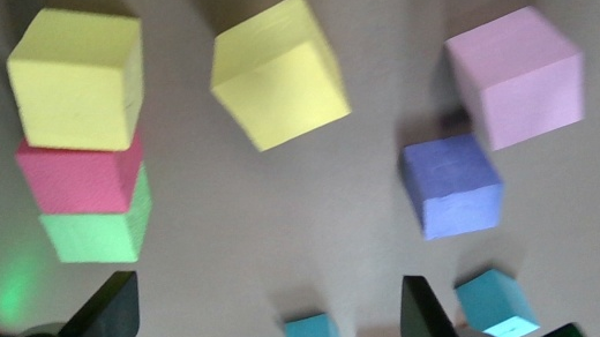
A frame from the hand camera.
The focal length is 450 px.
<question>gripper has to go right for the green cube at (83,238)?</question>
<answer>no</answer>
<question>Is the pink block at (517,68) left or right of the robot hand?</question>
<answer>right</answer>
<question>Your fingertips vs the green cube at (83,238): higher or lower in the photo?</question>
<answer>lower</answer>
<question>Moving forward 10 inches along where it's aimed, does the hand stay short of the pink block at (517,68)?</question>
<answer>no</answer>
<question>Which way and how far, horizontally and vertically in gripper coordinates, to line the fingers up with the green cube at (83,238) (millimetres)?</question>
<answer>left: 150 millimetres / down: 34 millimetres</answer>
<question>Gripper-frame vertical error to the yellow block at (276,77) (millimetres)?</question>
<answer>up: 83 millimetres</answer>
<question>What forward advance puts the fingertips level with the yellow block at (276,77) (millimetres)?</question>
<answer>96 millimetres</answer>
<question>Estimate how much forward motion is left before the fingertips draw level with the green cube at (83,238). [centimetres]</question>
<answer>16.3 centimetres</answer>
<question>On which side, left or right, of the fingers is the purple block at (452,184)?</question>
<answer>right</answer>
